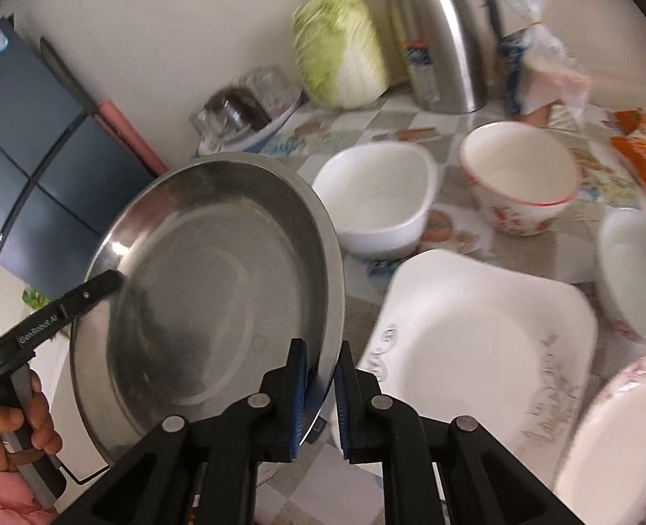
Of the spot at column 168, row 363 and the spot at column 253, row 75, the one sitting further away is the spot at column 253, row 75.
Given the spot at column 358, row 36 and the spot at column 177, row 408, the farther one from the lens is the spot at column 358, row 36.
From the viewpoint of this photo, the spot at column 535, row 366 is 147 millimeters away.
Along the camera's viewing axis, the spot at column 504, row 108 is 304 millimeters out.
A string stretched from the spot at column 358, row 36 to the spot at column 177, row 408 would measure 469 millimeters.
The spot at column 119, row 448 sits 126 millimeters from the camera.
distance from the spot at column 119, row 448 to the spot at column 535, row 366 is roughly 308 millimeters
